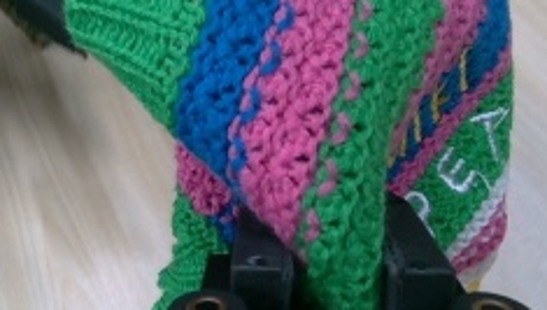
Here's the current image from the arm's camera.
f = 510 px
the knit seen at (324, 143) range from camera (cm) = 8
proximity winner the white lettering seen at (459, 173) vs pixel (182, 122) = pixel (182, 122)
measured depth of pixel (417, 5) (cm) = 9
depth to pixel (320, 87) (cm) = 8
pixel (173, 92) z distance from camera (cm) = 9
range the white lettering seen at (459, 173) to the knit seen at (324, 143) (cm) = 5
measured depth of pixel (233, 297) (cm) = 7
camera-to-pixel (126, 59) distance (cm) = 9
